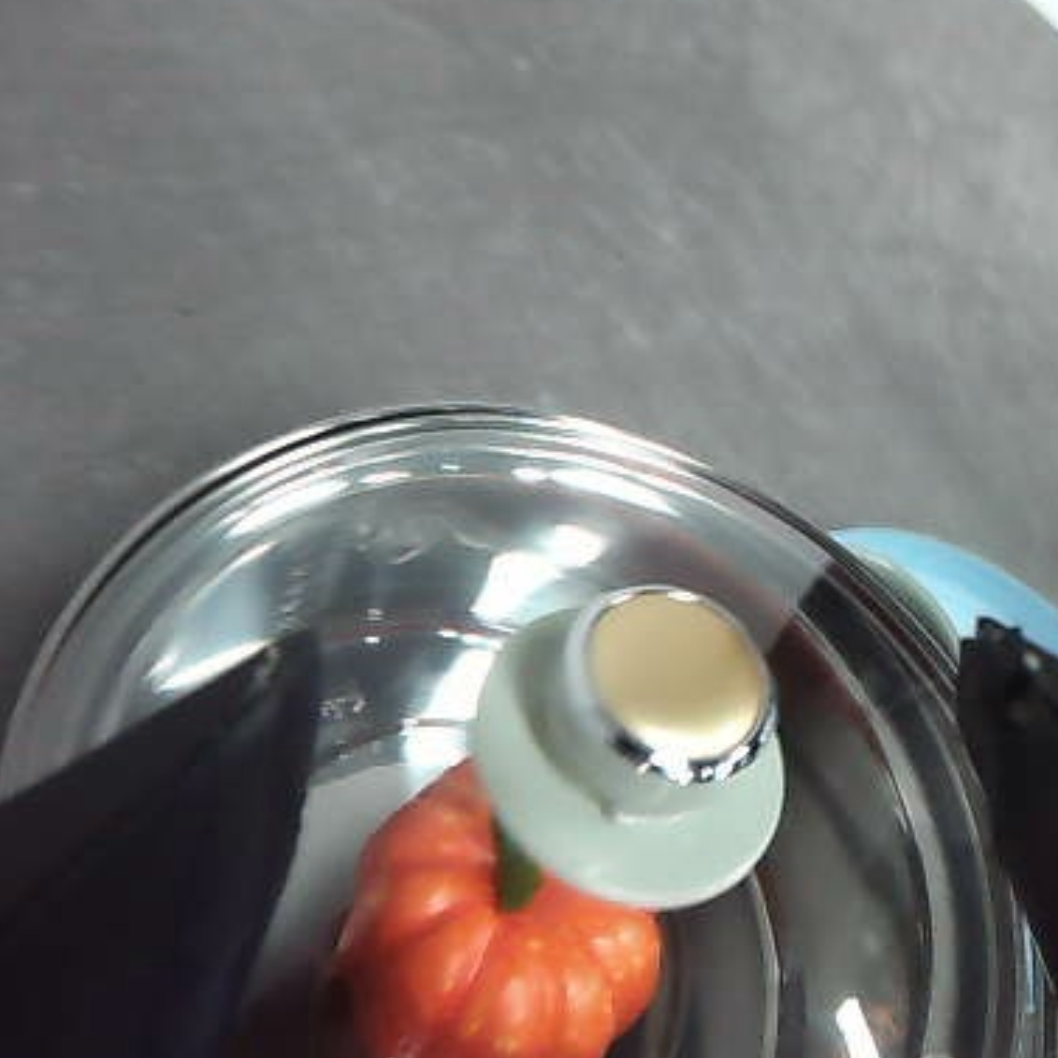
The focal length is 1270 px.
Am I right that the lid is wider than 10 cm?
Nope
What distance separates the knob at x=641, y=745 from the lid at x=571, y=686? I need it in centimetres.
1.8 cm
